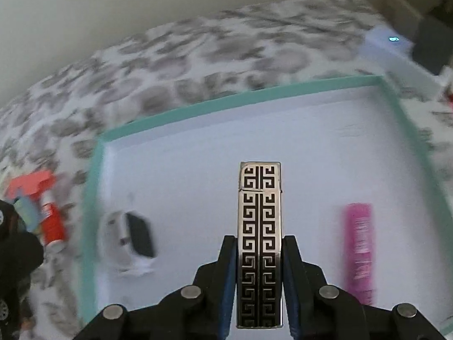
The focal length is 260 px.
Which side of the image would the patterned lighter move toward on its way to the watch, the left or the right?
left
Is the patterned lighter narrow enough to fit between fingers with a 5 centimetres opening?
yes
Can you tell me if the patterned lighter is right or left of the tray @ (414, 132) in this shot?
left
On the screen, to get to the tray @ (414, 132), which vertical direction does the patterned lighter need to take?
up
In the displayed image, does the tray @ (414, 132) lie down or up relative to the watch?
up
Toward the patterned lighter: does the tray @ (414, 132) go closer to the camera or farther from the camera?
closer
